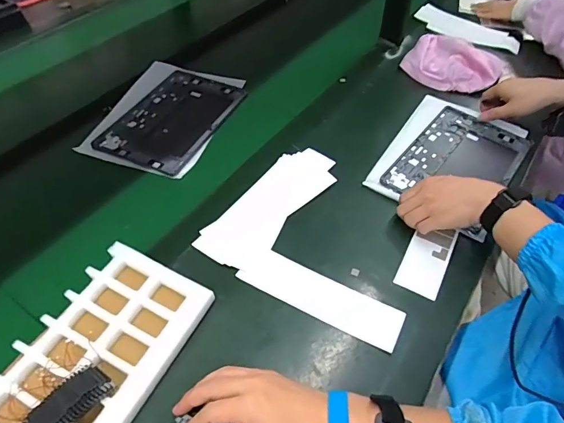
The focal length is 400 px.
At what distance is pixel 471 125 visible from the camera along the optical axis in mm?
710

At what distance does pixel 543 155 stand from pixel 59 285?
3.694 ft

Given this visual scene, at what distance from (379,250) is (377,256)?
1.0 centimetres

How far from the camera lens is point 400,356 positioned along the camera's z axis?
0.460m

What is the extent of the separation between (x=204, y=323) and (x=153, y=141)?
35.4 centimetres

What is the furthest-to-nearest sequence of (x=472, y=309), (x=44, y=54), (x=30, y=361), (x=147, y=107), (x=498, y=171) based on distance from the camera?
(x=472, y=309) → (x=44, y=54) → (x=147, y=107) → (x=498, y=171) → (x=30, y=361)

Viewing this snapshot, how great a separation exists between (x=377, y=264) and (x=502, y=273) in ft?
1.322

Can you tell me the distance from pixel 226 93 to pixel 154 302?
0.442 metres

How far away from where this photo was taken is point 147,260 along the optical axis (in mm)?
518

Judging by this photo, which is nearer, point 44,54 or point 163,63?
point 163,63

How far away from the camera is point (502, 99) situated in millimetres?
669

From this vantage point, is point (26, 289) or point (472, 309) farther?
point (472, 309)

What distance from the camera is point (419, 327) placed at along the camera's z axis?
19.10 inches

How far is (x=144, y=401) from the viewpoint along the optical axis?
430 mm

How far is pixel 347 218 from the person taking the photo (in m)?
0.589

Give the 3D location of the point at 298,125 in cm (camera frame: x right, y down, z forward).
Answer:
(3.0, -15.3, 71.5)

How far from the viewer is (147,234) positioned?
1.829 ft

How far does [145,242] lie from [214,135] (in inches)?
9.78

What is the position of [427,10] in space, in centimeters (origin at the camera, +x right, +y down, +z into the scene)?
(36.2, -49.8, 98.0)

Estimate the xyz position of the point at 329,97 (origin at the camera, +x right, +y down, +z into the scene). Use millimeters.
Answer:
(91, -220, 770)

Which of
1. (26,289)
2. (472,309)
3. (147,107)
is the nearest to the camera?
(26,289)

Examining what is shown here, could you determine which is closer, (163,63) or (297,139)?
(297,139)

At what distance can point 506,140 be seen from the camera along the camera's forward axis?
68.2 centimetres
